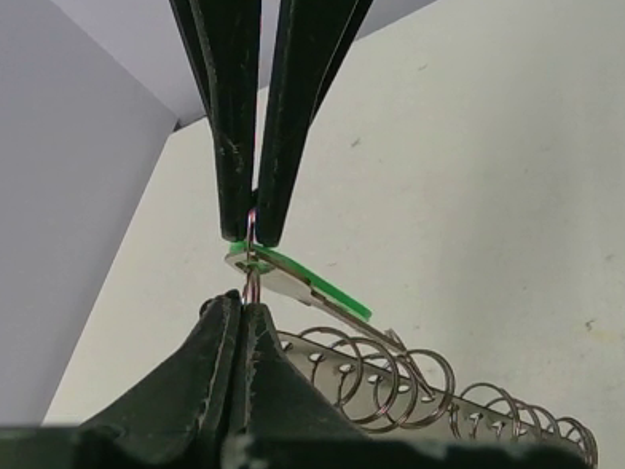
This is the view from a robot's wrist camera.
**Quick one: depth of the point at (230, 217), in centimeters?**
Somewhere near 14 cm.

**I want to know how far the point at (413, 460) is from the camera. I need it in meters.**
0.03 m or so.

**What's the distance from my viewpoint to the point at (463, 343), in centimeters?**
I'd estimate 42 cm.

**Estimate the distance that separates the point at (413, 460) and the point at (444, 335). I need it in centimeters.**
My estimate is 41 cm.

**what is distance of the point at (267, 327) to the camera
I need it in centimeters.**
That's 12 cm.

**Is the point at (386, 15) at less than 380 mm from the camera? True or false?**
false

